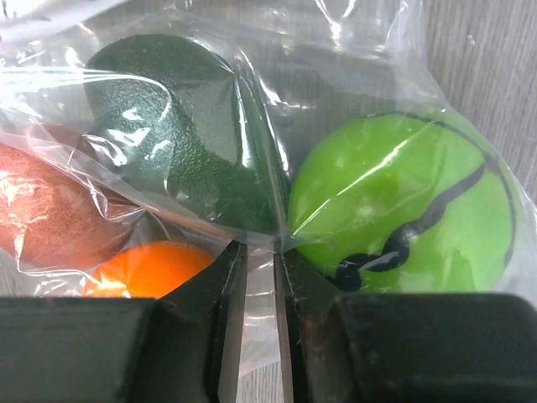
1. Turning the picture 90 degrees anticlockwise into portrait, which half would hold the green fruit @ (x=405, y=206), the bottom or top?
Top
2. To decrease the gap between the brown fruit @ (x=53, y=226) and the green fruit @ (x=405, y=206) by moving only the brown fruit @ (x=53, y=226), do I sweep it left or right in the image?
Right
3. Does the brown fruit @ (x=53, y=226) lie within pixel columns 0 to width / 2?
Yes
